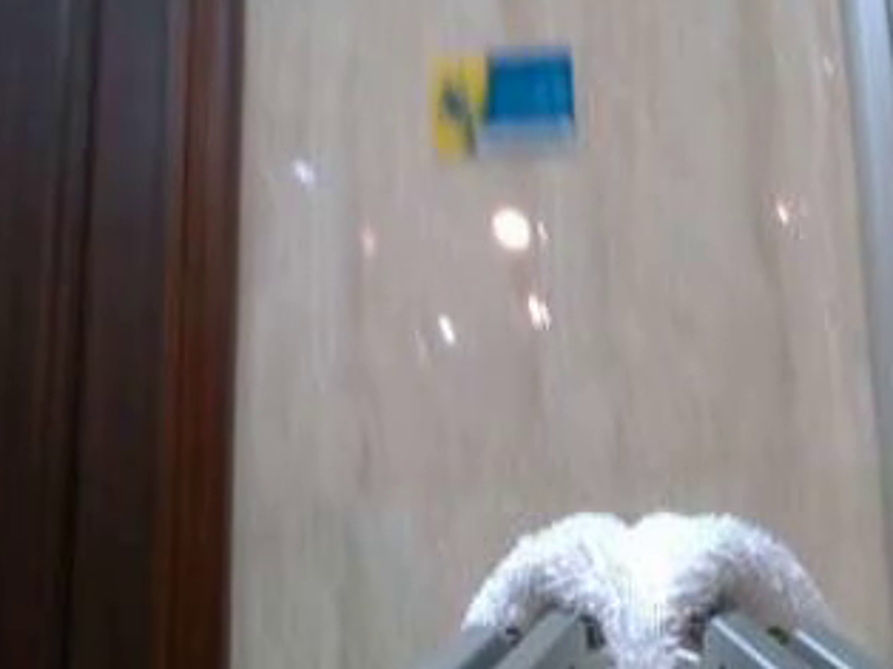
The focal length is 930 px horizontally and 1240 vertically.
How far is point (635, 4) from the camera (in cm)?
78.5
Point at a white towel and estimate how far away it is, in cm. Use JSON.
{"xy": [646, 582], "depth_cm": 18.0}
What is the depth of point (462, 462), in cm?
72.5
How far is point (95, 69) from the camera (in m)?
0.90
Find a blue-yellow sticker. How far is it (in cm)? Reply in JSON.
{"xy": [507, 98], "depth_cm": 77.5}
